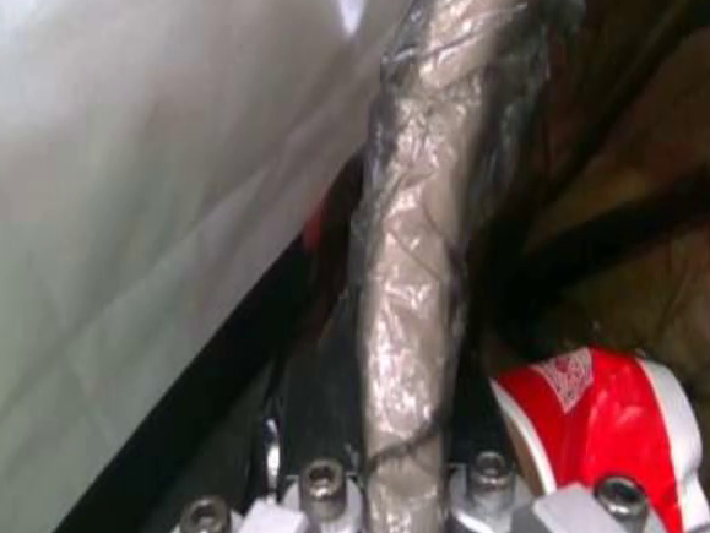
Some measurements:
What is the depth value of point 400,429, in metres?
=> 0.101 metres
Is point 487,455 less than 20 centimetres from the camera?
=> Yes
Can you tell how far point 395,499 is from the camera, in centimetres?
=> 9.8 centimetres
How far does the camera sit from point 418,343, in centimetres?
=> 10.4 centimetres
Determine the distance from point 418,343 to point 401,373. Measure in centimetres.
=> 0.5 centimetres
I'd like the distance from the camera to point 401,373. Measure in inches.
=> 4.0 inches
